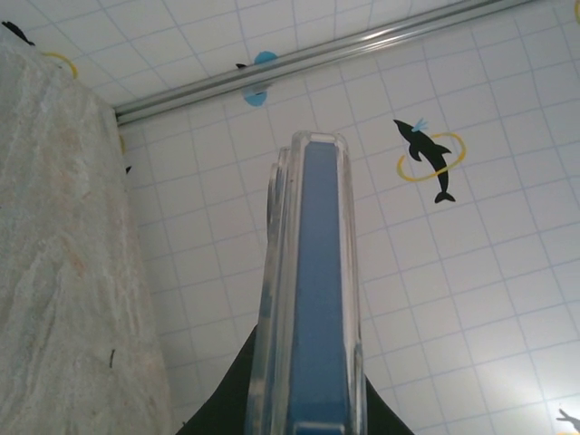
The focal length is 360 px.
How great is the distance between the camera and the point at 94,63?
578mm

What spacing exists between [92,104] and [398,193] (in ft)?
1.852

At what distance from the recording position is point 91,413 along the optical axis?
40.3cm

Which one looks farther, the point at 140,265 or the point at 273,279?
the point at 140,265

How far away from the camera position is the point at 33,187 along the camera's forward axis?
0.410 metres

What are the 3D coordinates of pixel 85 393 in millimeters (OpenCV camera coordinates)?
(-234, 200, 403)

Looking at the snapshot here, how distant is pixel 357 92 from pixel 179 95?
353mm

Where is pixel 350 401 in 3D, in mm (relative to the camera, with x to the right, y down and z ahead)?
(10, 29, 57)

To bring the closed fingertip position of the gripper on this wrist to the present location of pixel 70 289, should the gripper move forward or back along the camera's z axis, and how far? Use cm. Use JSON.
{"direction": "forward", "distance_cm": 32.9}

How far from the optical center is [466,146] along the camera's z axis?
26.50 inches

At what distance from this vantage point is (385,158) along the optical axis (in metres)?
0.684

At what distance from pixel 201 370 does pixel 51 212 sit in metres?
0.396

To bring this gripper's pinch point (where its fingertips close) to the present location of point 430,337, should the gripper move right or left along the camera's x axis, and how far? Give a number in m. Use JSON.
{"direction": "right", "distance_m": 0.254}

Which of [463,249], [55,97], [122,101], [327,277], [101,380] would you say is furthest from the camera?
[122,101]

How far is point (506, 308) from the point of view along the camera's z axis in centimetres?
63.5

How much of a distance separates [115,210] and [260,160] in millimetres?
279

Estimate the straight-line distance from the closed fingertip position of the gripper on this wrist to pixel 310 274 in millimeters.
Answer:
39

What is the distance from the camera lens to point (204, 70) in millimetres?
674

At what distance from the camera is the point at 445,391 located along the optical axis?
2.059 feet

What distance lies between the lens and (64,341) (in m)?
0.394

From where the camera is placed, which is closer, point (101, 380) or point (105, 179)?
point (101, 380)

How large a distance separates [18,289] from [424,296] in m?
0.603

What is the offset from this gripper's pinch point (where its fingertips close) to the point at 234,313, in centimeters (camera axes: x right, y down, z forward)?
(-10.5, 14.5, 57.8)

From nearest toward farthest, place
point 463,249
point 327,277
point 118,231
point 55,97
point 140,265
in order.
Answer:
point 327,277
point 55,97
point 118,231
point 140,265
point 463,249

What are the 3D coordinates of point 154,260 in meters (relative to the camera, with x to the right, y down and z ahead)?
(-0.264, 0.081, 0.697)

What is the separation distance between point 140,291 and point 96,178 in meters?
0.194
